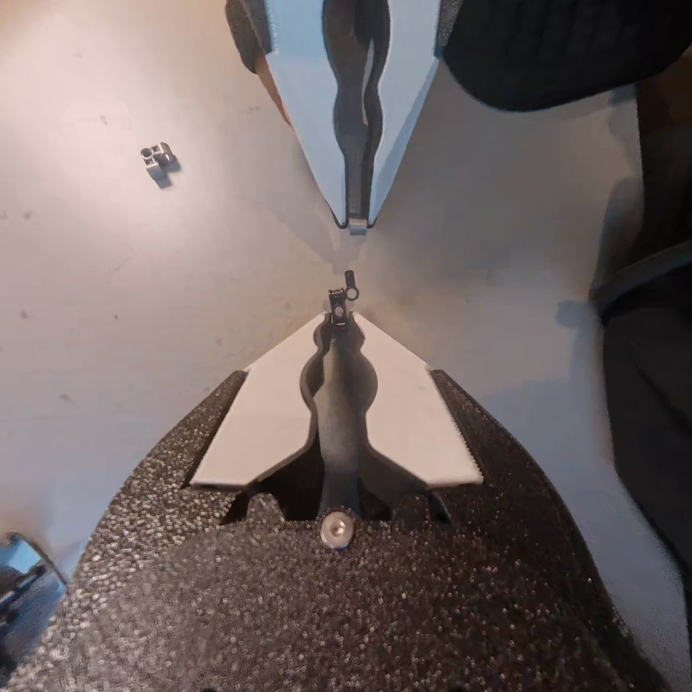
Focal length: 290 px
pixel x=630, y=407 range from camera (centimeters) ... 15.4
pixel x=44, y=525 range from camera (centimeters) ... 13.4
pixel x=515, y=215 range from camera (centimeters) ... 17.9
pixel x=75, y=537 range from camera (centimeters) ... 13.5
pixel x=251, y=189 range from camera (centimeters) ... 16.8
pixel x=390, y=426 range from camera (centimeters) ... 7.7
